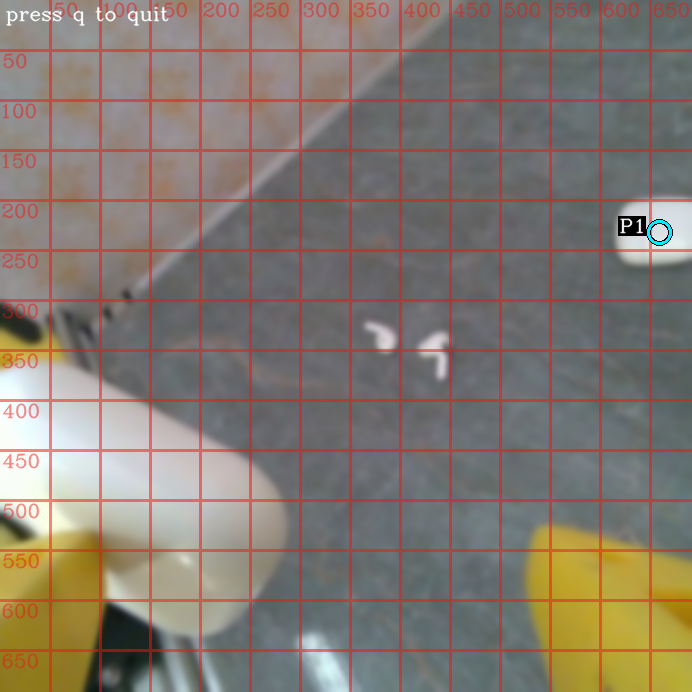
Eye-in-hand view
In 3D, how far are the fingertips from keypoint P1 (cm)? 33.4
